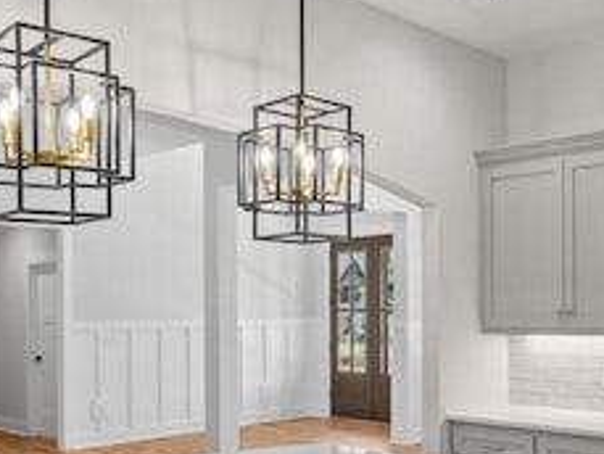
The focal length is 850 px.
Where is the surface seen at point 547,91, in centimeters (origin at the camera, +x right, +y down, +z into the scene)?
(140, -76, 482)

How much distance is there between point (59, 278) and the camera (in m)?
8.61

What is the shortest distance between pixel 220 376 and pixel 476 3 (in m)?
2.38

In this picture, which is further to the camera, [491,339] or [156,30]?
[491,339]

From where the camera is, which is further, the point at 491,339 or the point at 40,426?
the point at 40,426

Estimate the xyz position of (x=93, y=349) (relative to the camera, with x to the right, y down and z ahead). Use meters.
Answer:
(-2.10, 1.27, 8.72)

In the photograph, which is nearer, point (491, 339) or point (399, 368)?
point (491, 339)

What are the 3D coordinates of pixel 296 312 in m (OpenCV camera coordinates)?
(-0.04, 1.10, 10.63)

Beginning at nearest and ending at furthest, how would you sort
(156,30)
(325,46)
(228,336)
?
(156,30) → (325,46) → (228,336)

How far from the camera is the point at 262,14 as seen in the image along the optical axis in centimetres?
378

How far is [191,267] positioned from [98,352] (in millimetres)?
1465

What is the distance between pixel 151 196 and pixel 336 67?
222 inches

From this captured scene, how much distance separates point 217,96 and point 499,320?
1992mm

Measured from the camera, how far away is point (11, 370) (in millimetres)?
9964

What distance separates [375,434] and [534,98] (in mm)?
5213

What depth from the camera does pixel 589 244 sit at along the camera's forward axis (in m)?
4.12

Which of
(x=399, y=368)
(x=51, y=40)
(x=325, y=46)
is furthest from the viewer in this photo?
(x=399, y=368)

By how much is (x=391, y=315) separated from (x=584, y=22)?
5536 millimetres

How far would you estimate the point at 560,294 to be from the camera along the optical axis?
4.23m

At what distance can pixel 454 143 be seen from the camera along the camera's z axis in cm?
463

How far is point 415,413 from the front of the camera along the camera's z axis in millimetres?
8473

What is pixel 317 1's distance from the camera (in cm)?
402

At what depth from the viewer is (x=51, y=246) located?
375 inches
